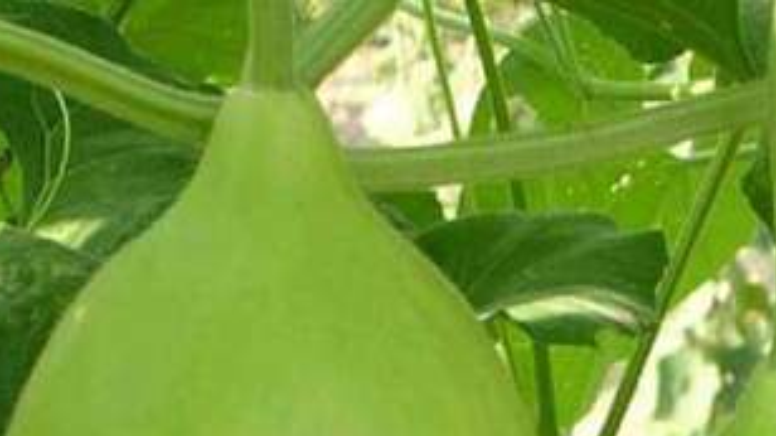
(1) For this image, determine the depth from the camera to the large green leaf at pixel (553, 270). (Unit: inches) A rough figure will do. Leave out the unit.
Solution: 58
